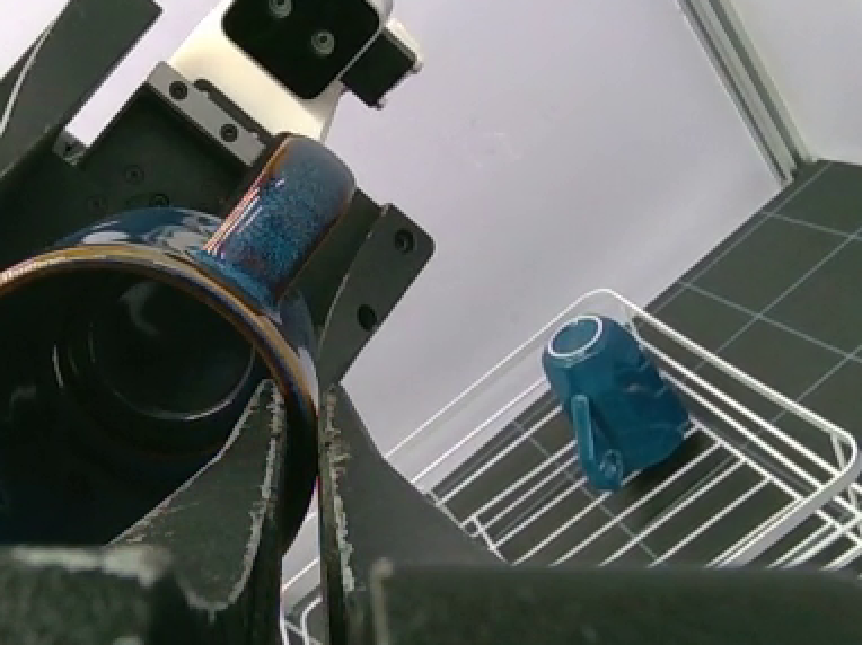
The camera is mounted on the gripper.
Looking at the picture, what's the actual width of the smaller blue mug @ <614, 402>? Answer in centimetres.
About 7.9 cm.
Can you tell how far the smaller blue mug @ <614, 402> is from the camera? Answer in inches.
About 26.2 in.
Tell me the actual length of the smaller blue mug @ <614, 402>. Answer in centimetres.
About 13.0 cm.
